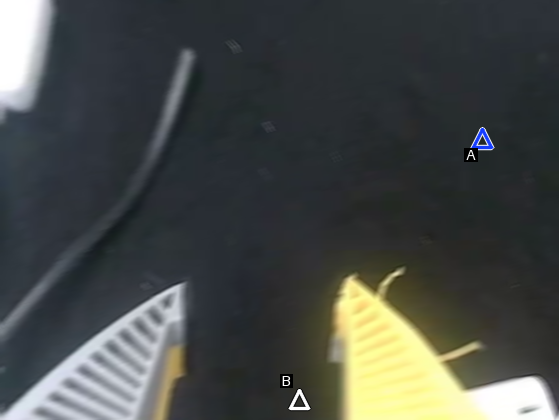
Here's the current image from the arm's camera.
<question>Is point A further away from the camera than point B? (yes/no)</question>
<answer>Yes</answer>
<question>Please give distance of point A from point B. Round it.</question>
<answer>Approximately 14 centimetres</answer>
